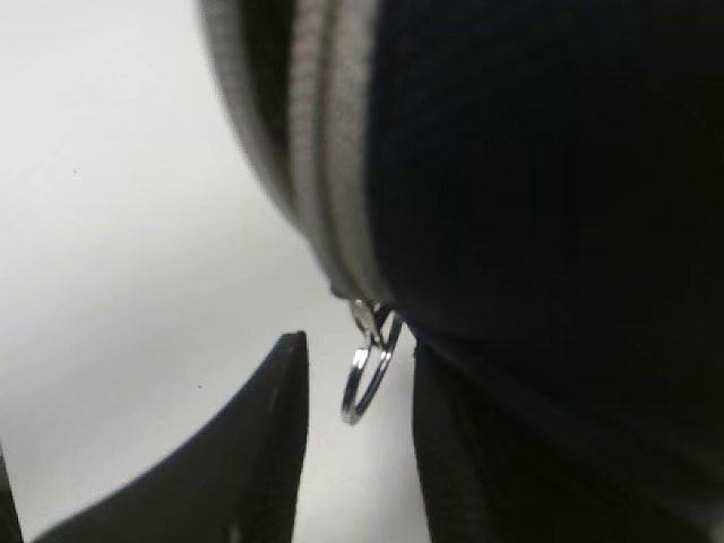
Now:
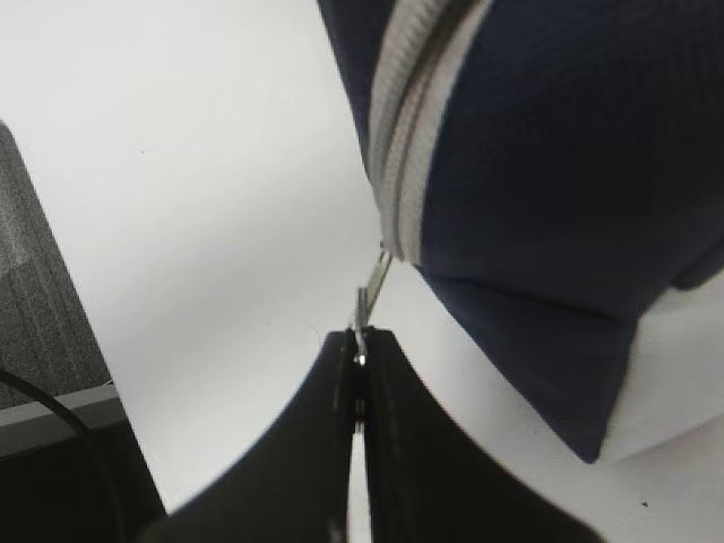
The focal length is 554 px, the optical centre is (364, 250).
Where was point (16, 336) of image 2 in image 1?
out of view
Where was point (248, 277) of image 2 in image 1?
[183, 328]
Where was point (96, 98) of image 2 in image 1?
[31, 110]
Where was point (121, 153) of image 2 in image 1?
[51, 173]
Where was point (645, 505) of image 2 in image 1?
out of view
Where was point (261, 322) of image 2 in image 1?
[194, 386]
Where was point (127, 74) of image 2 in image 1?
[69, 83]
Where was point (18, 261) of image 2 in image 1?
out of view
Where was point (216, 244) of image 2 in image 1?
[149, 286]
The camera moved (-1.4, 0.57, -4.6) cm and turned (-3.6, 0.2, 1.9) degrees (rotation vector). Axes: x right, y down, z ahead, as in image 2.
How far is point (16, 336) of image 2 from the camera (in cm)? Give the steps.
Same point in image 1: out of view, so can't triangulate
Depth by eye ~ 112.3 cm
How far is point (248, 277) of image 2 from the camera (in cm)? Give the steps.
Same point in image 1: (183, 328)
Lens distortion: small
Corrected for the turn = (183, 328) rotated by (3.6, -0.2, -1.9) degrees = (184, 299)
Shift in x = 184 - 248 = -64 px
Pixels from centre = 184 - 364 = -180 px
Depth = (focal length * move right - pixels from centre * move ahead) / shift = (554 * (-1.4) - (-180) * (-4.6)) / (-64) = (-775.6 - 828) / (-64) = -1603.6 / (-64) = 25.1 cm
